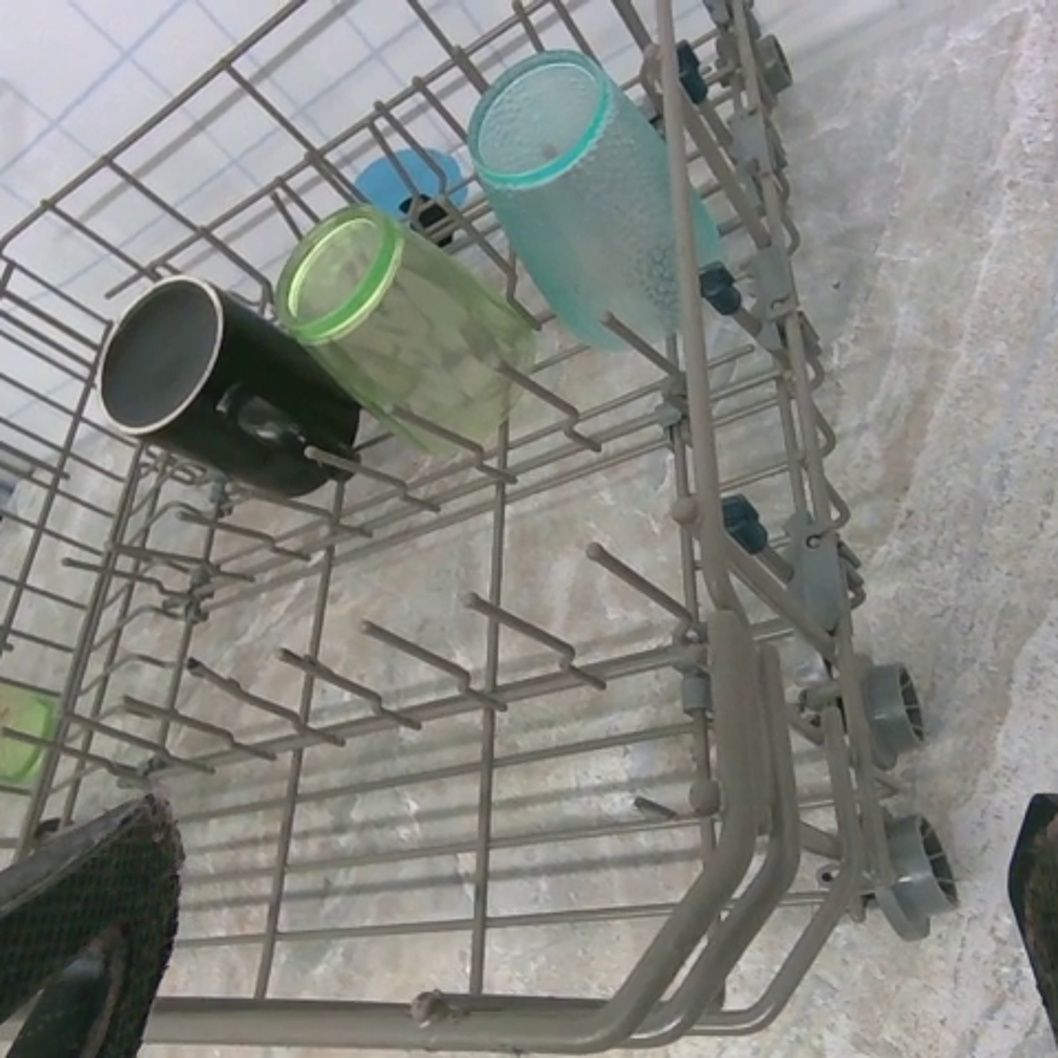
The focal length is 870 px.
Estimate the camera's range to the teal tumbler at <569, 155>. I need it in cm. Use a full sentence.
The teal tumbler at <569, 155> lies at roughly 29.4 cm from the camera.
Would you mind estimating how wide the green tumbler at <402, 325> is? I need it in cm. Use a full sentence.
Edge to edge, the green tumbler at <402, 325> spans 7.6 cm.
distance camera the green tumbler at <402, 325>
I need it in cm. Use a full sentence.
The green tumbler at <402, 325> is at a depth of 35.7 cm.
Estimate, in the real 3D scene, the distance from the black mug at <201, 380> to the green tumbler at <402, 325>. I need it in cm. Use a full sentence.
As the crow flies, the black mug at <201, 380> to the green tumbler at <402, 325> is 9.9 cm.
Let's figure out how wide the black mug is. I need it in cm. Use a full sentence.
The black mug measures 7.7 cm across.
What is the maximum extent of the black mug? I need it in cm. Use a full sentence.
The maximum extent of the black mug is roughly 12.5 cm.
distance camera the black mug
I need it in cm. Use a full sentence.
From the lens, the black mug is about 38.1 cm away.
The green tumbler at <402, 325> — how long is it? I need it in cm. Use a full sentence.
Measured end to end, the green tumbler at <402, 325> is approximately 11.7 cm.
